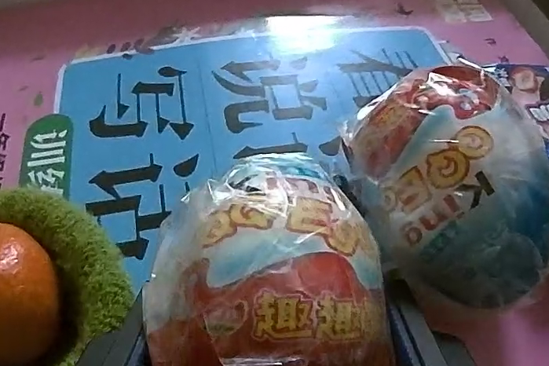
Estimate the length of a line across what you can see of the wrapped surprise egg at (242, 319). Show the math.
True size ≈ 4.7 cm
Opposite edges: (145, 334), (384, 298)
Apparent size = √((384 - 145)² + (334 - 298)²) = 242 px
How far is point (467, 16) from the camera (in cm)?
22.7
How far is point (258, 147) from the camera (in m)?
0.17
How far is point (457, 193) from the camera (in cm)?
10.4
